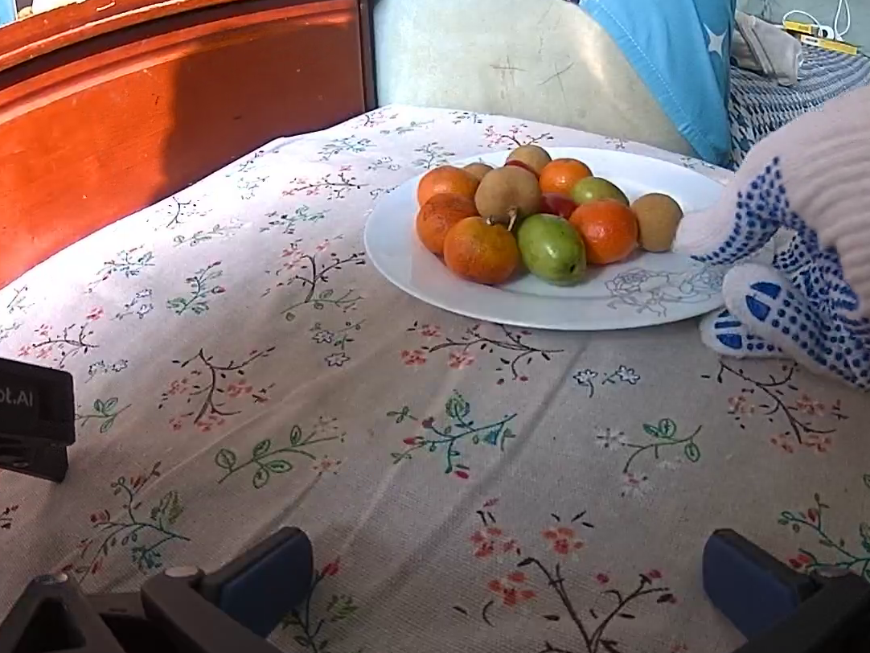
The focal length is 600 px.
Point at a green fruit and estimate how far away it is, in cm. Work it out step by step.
Location: (553, 252)
Edge pixels: (519, 250), (584, 250)
Apparent size = 584 - 519 = 65 px
True size: about 2.8 cm
Depth = focal length * true size / apparent size = 600 * 2.8 / 65 = 25.8 cm
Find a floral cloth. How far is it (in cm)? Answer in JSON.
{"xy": [508, 502], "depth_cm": 17.1}
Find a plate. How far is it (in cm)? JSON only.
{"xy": [646, 288], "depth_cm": 25.8}
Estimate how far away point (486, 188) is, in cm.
25.3
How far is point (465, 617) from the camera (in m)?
0.143
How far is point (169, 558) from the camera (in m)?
0.152
